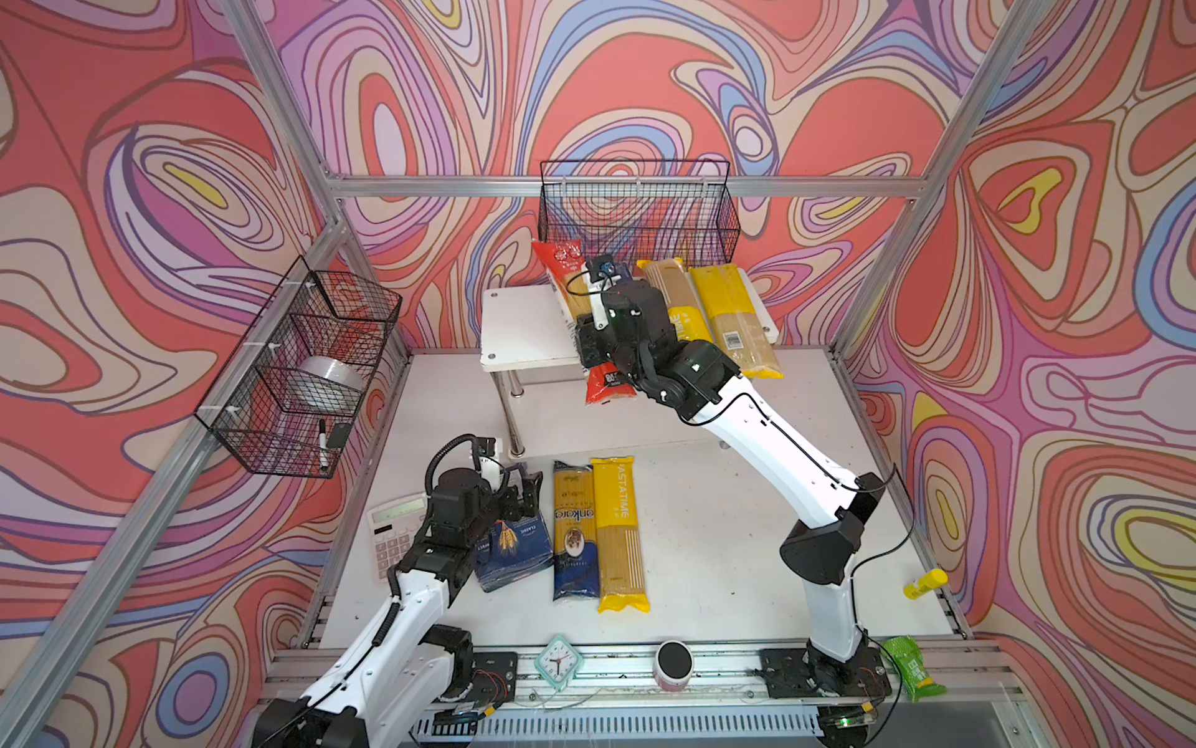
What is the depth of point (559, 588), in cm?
82.1
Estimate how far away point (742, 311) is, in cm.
78.2
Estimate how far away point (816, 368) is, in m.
1.23
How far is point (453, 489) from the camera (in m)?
0.63
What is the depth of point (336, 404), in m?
0.75
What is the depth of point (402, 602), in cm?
53.2
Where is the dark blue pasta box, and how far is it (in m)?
(513, 548), 0.820 m
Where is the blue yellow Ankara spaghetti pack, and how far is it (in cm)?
(577, 563), 84.6 cm
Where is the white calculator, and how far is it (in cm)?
(393, 525), 89.1 cm
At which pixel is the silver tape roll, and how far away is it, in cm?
(348, 374), 74.7 cm
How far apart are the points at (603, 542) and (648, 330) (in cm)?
51.2
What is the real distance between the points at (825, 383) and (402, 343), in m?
1.12
